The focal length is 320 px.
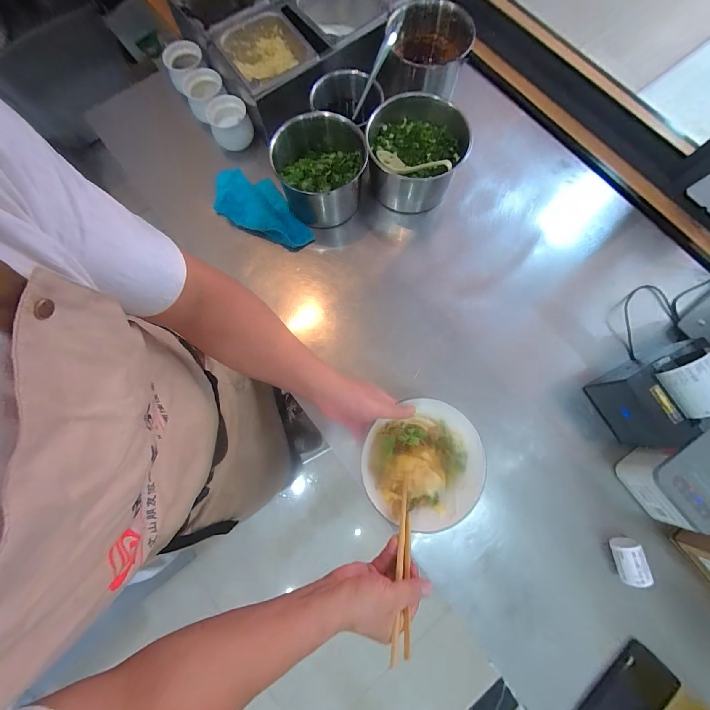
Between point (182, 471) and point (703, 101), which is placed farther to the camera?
point (703, 101)

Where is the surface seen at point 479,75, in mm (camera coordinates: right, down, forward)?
(278, -623, 713)

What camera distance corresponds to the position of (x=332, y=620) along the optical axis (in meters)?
0.361

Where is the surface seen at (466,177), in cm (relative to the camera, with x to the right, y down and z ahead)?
(24.2, -38.7, 69.6)

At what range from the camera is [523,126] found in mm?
724

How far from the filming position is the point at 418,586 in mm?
399

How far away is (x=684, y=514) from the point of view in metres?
0.480

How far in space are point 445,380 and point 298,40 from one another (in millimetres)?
747

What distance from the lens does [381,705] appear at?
3.957 feet

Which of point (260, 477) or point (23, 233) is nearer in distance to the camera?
point (23, 233)

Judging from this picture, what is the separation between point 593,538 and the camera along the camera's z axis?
547 mm

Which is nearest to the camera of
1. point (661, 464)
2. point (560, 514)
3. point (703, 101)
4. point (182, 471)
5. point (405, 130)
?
point (182, 471)

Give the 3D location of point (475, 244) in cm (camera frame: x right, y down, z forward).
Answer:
(25.5, -23.3, 67.5)

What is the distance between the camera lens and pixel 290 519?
136.8 cm

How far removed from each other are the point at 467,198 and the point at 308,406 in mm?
989

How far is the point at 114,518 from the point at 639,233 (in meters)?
1.007

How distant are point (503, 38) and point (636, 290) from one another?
0.624 metres

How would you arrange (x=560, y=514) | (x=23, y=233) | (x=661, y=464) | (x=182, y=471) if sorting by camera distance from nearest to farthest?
(x=23, y=233) < (x=182, y=471) < (x=661, y=464) < (x=560, y=514)

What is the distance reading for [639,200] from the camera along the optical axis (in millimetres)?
704

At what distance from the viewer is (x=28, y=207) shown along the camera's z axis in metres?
0.185

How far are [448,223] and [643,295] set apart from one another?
16.34 inches

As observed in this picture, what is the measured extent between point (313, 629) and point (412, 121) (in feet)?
2.805
